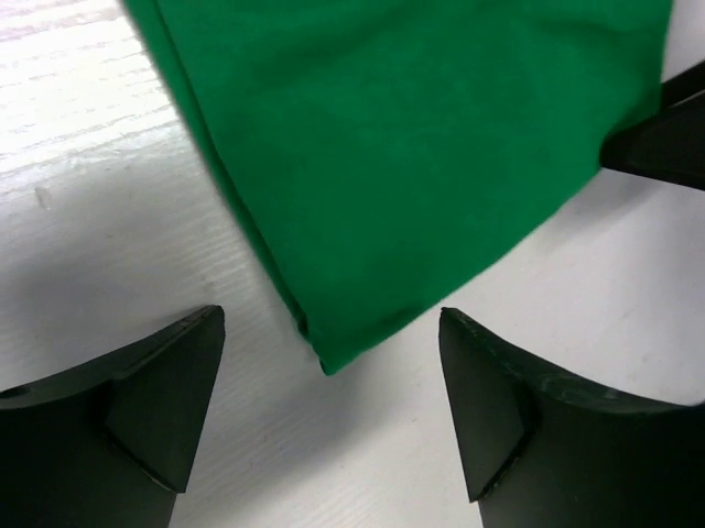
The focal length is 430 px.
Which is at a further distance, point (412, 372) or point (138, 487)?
point (412, 372)

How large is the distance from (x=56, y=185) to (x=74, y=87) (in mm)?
28

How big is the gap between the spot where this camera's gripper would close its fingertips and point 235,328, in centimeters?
3.5

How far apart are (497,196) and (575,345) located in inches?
5.16

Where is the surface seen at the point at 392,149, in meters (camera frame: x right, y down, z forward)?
(0.018, -0.045, 0.163)

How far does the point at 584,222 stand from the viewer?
24.2 cm

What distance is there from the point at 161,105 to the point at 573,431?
133 millimetres

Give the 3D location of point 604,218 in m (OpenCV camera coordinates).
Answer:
(0.152, -0.029, 0.251)

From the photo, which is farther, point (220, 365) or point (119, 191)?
point (220, 365)

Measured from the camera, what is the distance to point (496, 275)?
0.216 metres

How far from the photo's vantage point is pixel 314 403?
17.9 centimetres

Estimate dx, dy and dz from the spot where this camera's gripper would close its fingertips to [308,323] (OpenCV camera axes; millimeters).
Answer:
(-8, 5, 17)

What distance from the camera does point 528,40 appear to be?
0.578 ft

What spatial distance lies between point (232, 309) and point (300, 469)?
79mm

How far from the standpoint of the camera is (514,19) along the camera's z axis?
173 millimetres

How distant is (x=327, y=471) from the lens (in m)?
0.189

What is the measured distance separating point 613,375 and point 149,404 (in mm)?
304

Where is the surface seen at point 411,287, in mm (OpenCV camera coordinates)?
(28, 8, 183)

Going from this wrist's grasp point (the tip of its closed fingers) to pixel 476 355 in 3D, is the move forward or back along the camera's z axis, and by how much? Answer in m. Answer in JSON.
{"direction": "back", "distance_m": 0.045}

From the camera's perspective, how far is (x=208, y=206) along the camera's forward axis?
0.467 ft

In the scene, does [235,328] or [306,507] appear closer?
[235,328]

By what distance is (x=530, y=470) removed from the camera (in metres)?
0.075

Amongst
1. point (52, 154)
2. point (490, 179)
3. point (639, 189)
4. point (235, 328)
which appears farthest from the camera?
point (639, 189)

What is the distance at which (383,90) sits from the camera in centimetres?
15.7

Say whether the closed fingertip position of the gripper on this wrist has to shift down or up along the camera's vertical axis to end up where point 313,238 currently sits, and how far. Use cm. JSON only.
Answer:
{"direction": "up", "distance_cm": 2.8}

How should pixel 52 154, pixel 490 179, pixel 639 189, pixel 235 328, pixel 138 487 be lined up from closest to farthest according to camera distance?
pixel 138 487, pixel 52 154, pixel 235 328, pixel 490 179, pixel 639 189

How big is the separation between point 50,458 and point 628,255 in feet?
1.011
